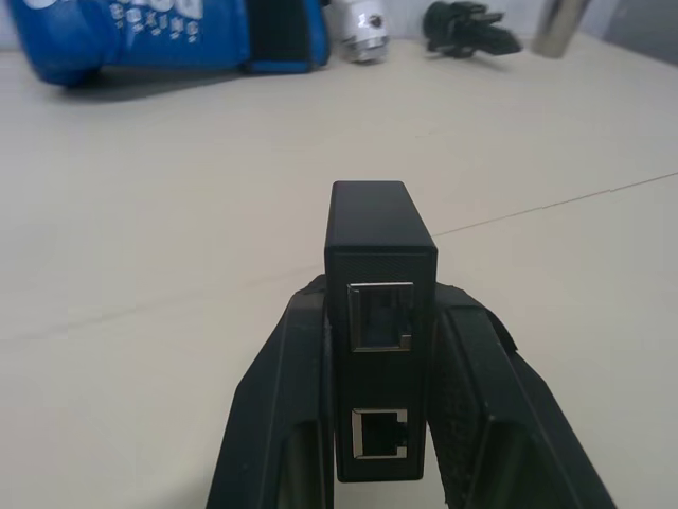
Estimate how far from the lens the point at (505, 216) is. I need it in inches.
The point at (505, 216) sits about 10.3 inches away.

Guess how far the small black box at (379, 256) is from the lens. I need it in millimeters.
About 69 millimeters.

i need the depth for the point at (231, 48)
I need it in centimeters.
Roughly 37.9 centimeters from the viewpoint.

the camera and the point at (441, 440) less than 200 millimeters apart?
Yep.

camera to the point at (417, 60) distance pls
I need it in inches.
Around 19.7 inches.

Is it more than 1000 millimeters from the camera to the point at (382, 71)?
Nope.

